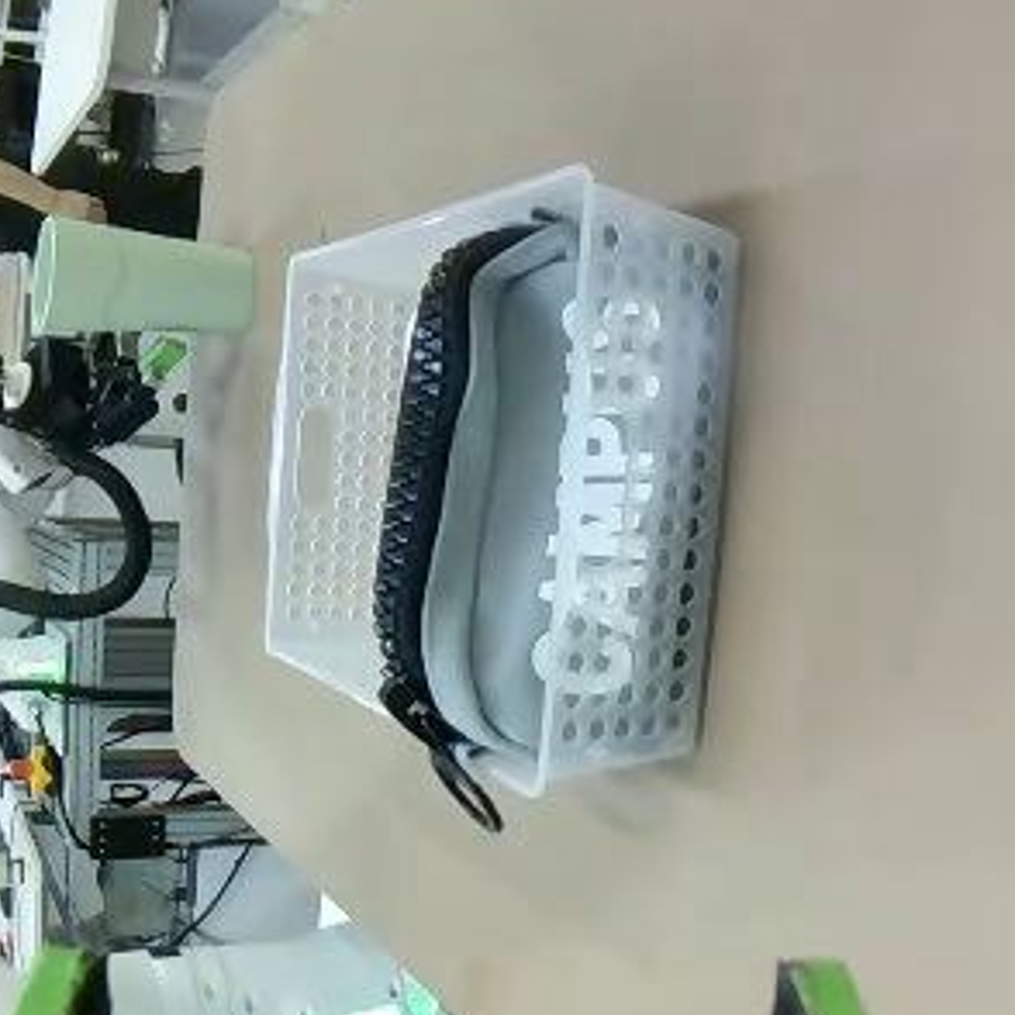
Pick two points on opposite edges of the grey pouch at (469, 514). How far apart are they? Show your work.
Real size ≈ 20.4 cm
Endpoints: (449, 792), (490, 234)
Size in the image = √((490 − 449)² + (792 − 234)²) = 560 px
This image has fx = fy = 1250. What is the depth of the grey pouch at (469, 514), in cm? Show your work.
Distance = focal length × real size ÷ size in the image = 1250 × 20.4 ÷ 560 = 45.5 cm
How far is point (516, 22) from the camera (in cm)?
57.4
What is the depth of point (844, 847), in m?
0.38
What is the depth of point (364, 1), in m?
0.74
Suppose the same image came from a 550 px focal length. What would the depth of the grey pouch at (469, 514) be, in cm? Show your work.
Distance = focal length × real size ÷ size in the image = 550 × 20.4 ÷ 560 = 20.0 cm
